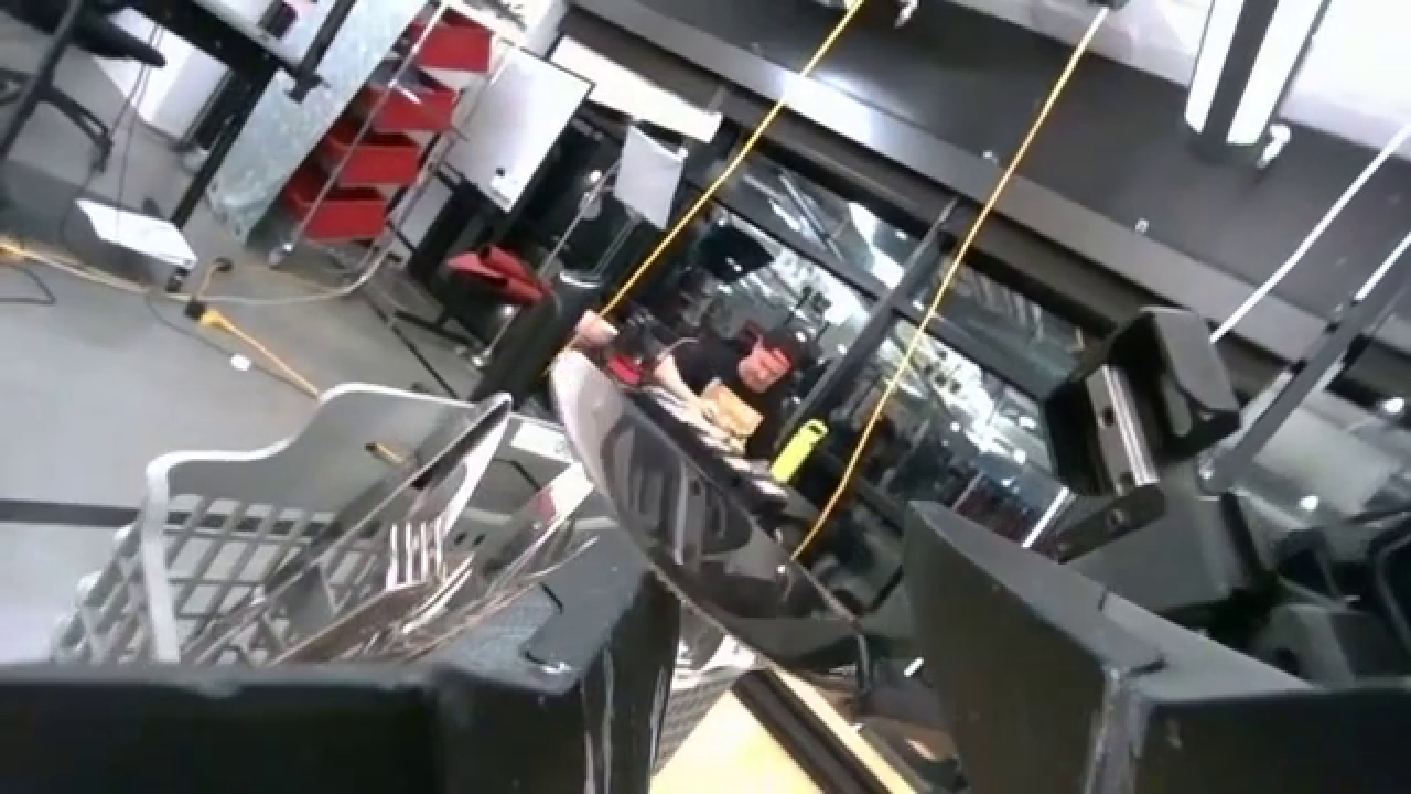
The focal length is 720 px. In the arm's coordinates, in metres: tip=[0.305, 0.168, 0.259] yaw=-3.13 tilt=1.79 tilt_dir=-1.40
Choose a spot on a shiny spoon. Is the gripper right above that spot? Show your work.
Shiny spoon: pixel (671, 508)
Spot straight below the gripper: (762, 550)
Error right in the image ≈ -0.016 m
Error up in the image ≈ -0.018 m, ignoring height (the point only appears above the landing spot because of the viewpoint)
Image right, in the arm's axes = (cos(yaw), sin(yaw)) = (cos(-3.13), sin(-3.13)) = (-1.000, -0.012)
Image up, in the arm's axes = (-sin(yaw), cos(yaw)) = (0.012, -1.000)
Move = error right × image right + error up × image up = -0.016 × (-1.000, -0.012) + (-0.018) × (0.012, -1.000) = (0.016, 0.018) m
Goal = tip + move = (0.305, 0.168) + (0.016, 0.018) = (0.321, 0.186) m
Distance to move = √(0.016² + 0.018²) = 0.024 m
Lined up (within 0.02 m)? 0.024 ≥ 0.02, so no
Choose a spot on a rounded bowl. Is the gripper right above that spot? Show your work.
Rounded bowl: pixel (640, 477)
Spot straight below the gripper: (762, 550)
Error right in the image ≈ -0.022 m
Error up in the image ≈ -0.020 m, ignoring height (the point only appears above the landing spot because of the viewpoint)
Image right, in the arm's axes = (cos(yaw), sin(yaw)) = (cos(-3.13), sin(-3.13)) = (-1.000, -0.012)
Image up, in the arm's axes = (-sin(yaw), cos(yaw)) = (0.012, -1.000)
Move = error right × image right + error up × image up = -0.022 × (-1.000, -0.012) + (-0.020) × (0.012, -1.000) = (0.022, 0.020) m
Goal = tip + move = (0.305, 0.168) + (0.022, 0.020) = (0.327, 0.188) m
Distance to move = √(0.022² + 0.020²) = 0.030 m
Lined up (within 0.02 m)? 0.030 ≥ 0.02, so no
